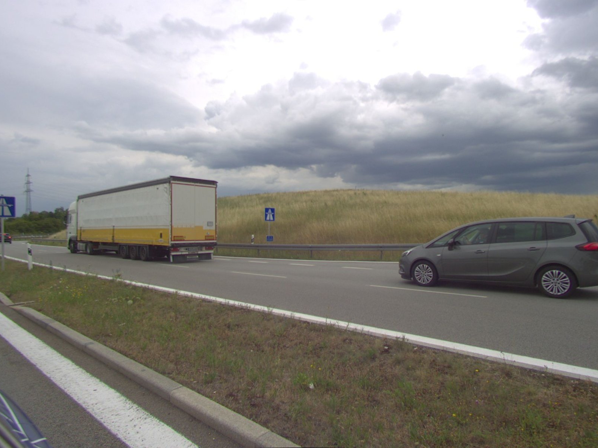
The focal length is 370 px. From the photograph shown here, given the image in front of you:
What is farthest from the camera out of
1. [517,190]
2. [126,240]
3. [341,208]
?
[517,190]

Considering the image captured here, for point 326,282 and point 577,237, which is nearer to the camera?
point 577,237

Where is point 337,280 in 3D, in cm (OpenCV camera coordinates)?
(110, 159, 1072)

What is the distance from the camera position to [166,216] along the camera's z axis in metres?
17.5

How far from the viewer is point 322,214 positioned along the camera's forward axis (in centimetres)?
3644

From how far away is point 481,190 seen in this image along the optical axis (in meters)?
42.7

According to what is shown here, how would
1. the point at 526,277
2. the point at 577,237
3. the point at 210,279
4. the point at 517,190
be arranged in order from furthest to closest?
the point at 517,190
the point at 210,279
the point at 526,277
the point at 577,237

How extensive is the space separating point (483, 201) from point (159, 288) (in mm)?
32028

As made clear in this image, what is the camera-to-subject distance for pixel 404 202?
3586 cm

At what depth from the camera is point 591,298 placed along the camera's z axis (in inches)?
277

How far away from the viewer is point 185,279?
11774 millimetres

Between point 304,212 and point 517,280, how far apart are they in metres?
30.1

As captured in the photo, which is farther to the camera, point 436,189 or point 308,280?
point 436,189

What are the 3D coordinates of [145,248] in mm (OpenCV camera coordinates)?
(-7910, 1196, 19270)

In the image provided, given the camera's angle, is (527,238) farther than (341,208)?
No

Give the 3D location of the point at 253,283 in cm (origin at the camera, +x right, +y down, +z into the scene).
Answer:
(-126, 160, 1035)

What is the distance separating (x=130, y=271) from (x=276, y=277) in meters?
6.20

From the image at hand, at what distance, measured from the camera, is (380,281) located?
1058 cm

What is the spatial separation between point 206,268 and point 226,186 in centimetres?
456

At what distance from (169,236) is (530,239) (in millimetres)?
14500

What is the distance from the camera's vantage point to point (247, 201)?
5337 cm

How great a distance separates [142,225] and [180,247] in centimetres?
395

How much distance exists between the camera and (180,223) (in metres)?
16.5
